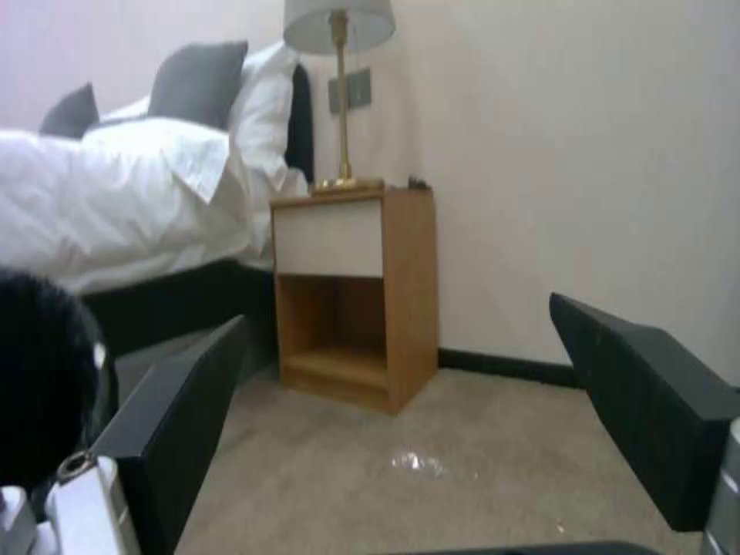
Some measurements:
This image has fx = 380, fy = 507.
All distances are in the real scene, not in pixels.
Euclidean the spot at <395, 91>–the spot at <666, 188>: 77.0 cm.
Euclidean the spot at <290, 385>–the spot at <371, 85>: 78.8 cm.
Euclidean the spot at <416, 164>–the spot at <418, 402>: 56.2 cm.
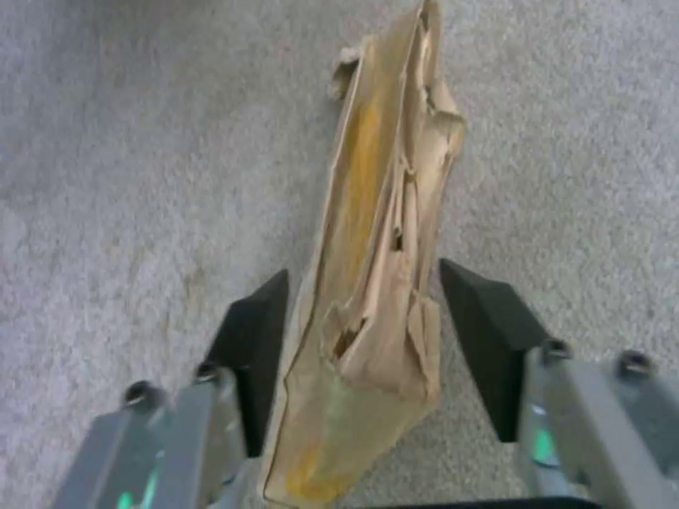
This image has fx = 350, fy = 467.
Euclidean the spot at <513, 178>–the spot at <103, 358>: 25.1 cm.
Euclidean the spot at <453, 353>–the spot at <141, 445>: 15.1 cm.
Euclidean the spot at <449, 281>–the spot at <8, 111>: 31.5 cm.
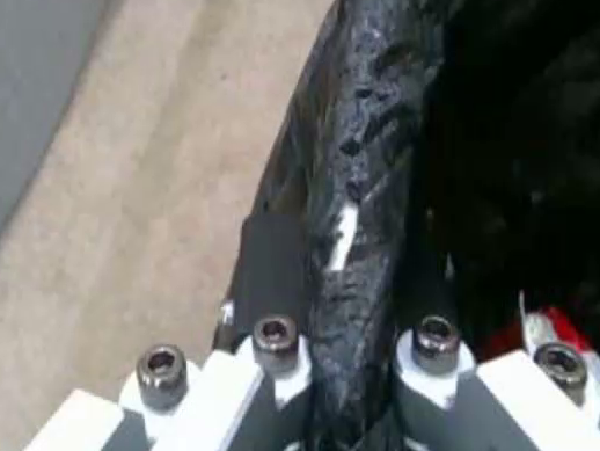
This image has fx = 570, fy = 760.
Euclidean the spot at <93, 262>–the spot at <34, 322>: 6.9 cm.
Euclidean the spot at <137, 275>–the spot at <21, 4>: 26.4 cm.
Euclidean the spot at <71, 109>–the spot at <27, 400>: 29.6 cm.
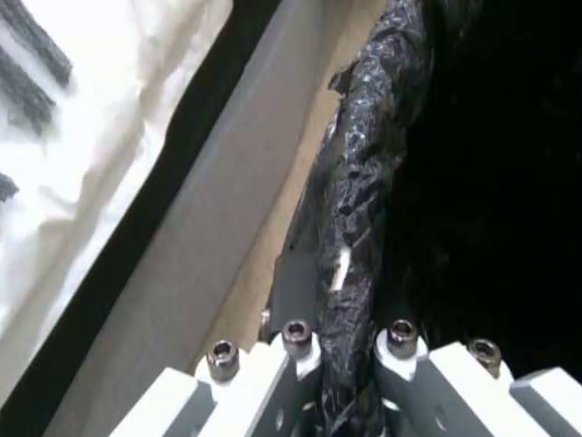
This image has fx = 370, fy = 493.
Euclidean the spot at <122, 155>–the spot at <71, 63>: 8.0 cm.
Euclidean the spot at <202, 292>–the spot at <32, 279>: 31.4 cm.
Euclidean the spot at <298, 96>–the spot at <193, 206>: 39.3 cm.
